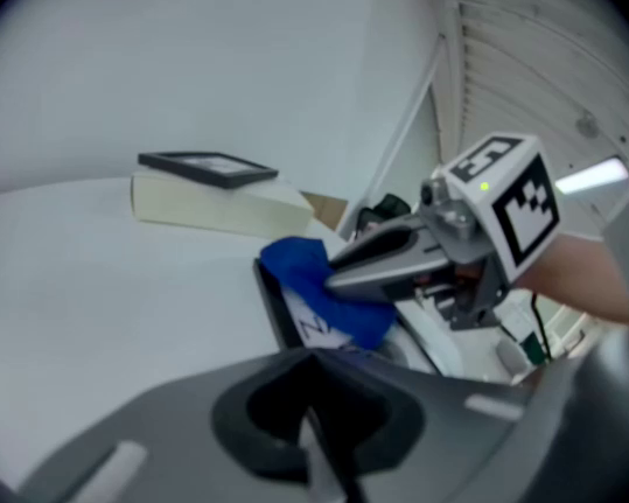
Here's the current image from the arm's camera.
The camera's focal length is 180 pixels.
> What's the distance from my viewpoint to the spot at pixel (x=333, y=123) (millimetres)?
The z-distance from the camera to the spot at pixel (x=333, y=123) is 696 mm.
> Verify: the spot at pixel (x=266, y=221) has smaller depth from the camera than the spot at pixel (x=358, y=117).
Yes
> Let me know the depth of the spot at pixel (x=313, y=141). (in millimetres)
The picture puts the spot at pixel (x=313, y=141) at a depth of 689 mm.
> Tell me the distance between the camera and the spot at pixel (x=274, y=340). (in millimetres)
The distance between the lens and the spot at pixel (x=274, y=340) is 124 mm.
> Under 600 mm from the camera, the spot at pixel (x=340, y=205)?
No
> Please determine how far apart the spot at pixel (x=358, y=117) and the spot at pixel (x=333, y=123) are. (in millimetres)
The straight-line distance between the spot at pixel (x=358, y=117) and the spot at pixel (x=333, y=123) is 200 mm.
